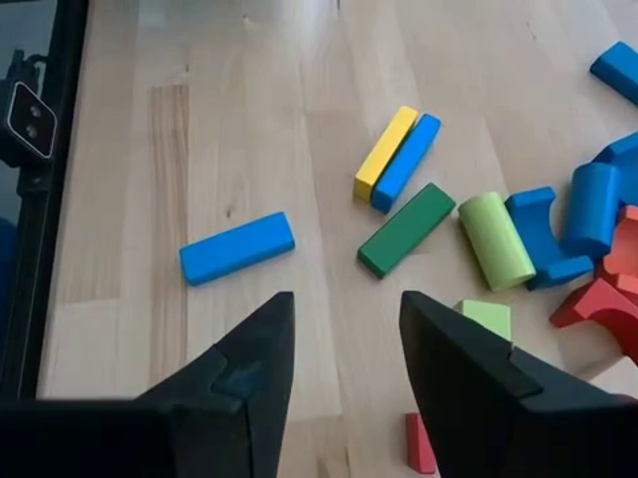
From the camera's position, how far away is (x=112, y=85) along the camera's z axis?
35.8 centimetres

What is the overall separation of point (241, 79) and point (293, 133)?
0.072 meters

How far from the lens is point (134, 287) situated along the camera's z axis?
0.948ft

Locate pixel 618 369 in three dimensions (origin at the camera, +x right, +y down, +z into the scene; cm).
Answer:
(16.7, 7.3, 24.0)

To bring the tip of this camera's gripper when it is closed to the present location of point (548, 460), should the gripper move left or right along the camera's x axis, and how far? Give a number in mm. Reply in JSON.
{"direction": "right", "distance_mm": 21}

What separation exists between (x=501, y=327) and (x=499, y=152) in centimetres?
14.7

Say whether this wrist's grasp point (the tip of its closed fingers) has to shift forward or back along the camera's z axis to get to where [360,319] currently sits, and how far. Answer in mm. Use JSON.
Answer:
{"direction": "forward", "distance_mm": 171}

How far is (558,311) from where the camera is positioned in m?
0.274

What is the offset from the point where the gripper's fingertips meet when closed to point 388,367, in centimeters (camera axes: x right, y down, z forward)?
(3.5, 6.2, 16.0)

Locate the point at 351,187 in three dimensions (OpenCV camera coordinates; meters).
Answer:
(0.024, -0.038, 0.318)

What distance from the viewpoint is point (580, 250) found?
283 mm

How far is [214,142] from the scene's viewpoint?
0.334 meters

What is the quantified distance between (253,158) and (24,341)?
197 millimetres

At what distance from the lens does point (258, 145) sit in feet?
1.093

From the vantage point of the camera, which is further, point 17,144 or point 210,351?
point 17,144

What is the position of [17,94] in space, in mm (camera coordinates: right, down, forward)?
(-206, -99, 289)

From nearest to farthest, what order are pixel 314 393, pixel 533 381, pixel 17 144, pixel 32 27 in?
pixel 533 381 → pixel 314 393 → pixel 17 144 → pixel 32 27

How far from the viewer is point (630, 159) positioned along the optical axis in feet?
0.994

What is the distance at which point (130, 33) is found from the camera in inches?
14.98

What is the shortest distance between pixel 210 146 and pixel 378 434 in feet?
0.773

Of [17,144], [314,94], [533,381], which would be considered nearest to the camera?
[533,381]

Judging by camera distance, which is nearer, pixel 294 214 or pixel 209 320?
pixel 209 320

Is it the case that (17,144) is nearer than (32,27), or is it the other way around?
(17,144)

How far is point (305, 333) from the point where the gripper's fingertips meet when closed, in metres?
0.174

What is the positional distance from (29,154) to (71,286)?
3.89 inches

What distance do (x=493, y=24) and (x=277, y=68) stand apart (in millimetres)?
198

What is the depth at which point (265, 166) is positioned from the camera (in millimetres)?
326
